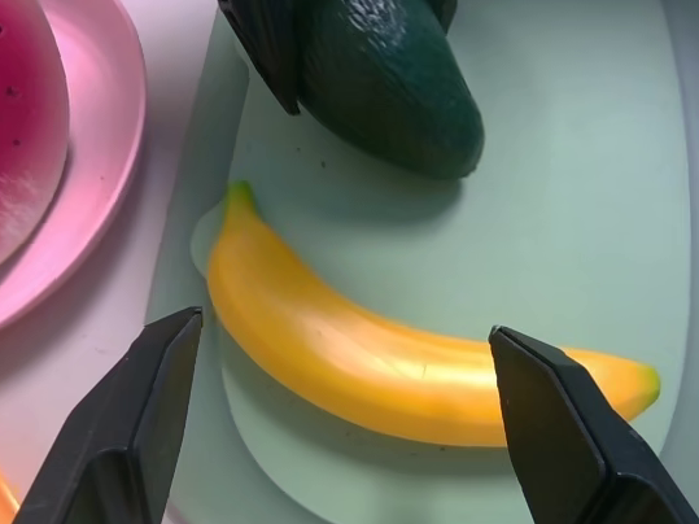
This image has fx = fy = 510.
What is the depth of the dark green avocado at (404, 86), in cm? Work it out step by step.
Real size ~ 6.1 cm
Opposite edges: (298, 86), (466, 86)
Size in pixels = 466 - 298 = 168 px
Distance = focal length * real size / size in pixels = 510 * 6.1 / 168 = 18.5 cm
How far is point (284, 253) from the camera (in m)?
0.184
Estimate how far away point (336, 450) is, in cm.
18.4
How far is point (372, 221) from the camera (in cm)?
20.8
